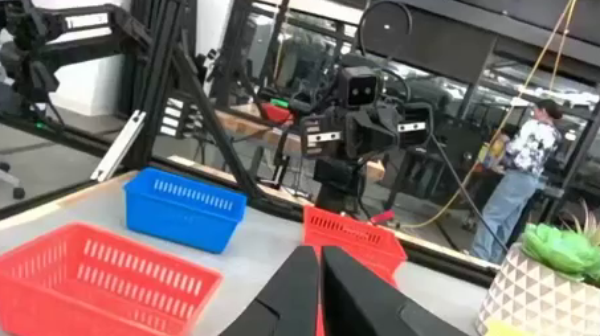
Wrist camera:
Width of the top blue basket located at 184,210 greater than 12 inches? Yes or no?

no

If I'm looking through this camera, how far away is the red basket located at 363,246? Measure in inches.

approximately 22.9 inches

